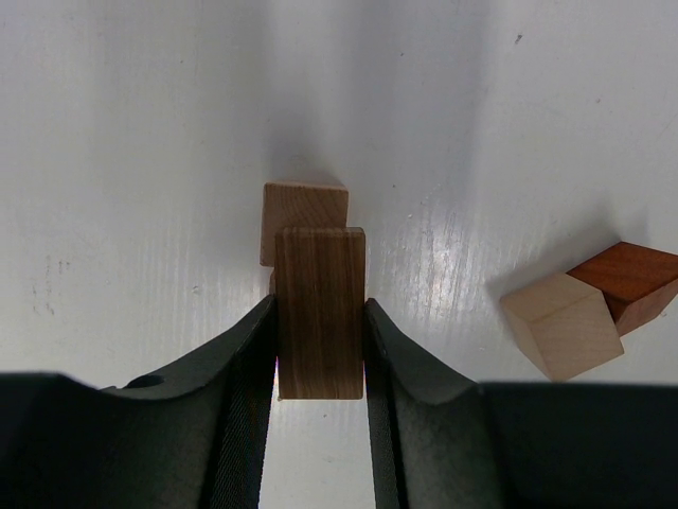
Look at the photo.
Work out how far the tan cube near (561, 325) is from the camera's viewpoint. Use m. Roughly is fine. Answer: 0.16
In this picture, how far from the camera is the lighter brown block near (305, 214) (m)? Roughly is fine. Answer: 0.14
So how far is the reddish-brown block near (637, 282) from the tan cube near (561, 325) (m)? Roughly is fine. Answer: 0.03
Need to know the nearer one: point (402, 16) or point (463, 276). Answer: point (402, 16)
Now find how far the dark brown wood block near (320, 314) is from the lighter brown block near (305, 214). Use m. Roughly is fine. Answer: 0.03
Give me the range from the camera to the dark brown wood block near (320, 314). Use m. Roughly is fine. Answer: 0.14
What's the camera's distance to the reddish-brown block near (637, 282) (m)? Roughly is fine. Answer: 0.15
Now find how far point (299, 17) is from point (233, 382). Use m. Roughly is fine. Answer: 0.14
